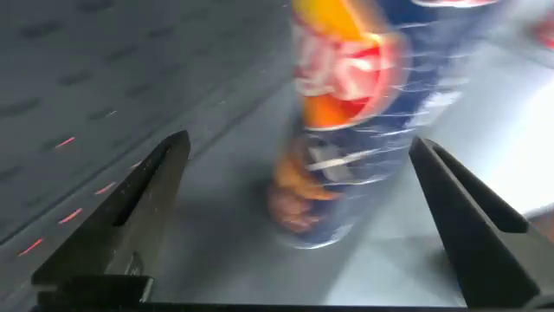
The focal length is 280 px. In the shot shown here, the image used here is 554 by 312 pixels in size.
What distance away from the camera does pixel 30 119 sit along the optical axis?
0.401ft

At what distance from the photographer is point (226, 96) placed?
23.3cm

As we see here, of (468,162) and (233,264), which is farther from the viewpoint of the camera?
(468,162)

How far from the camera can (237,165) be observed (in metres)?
0.243

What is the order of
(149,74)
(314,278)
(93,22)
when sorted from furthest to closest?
1. (314,278)
2. (149,74)
3. (93,22)

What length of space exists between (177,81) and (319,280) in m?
0.165

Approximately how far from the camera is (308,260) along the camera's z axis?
0.671 feet

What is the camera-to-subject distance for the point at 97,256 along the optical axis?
6.8cm

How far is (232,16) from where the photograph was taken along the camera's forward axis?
18.8 centimetres

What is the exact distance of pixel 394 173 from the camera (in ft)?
0.836

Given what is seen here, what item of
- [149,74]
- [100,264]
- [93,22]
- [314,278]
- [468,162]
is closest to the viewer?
[100,264]

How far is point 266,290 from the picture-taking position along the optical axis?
7.52 inches

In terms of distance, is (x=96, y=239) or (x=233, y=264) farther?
(x=233, y=264)

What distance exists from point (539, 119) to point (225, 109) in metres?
0.346

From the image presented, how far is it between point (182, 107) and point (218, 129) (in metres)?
0.056

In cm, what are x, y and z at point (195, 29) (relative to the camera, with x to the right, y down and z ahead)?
(-4.9, -7.8, 16.8)

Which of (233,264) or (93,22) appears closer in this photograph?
(93,22)

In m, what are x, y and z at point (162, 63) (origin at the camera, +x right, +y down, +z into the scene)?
(-0.067, -0.056, 0.163)

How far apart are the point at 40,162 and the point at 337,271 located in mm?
189

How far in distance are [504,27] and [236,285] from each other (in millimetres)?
518

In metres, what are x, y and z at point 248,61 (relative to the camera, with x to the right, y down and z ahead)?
(-0.024, -0.081, 0.232)

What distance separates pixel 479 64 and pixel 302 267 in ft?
1.156

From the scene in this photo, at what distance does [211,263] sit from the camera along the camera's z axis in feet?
0.650
